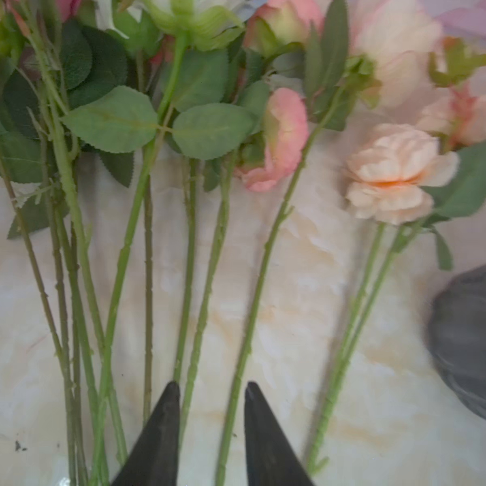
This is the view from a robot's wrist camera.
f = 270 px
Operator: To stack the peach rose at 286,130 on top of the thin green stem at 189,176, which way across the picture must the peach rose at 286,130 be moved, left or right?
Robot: left
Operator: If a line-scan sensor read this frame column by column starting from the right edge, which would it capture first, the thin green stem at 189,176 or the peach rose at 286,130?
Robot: the peach rose
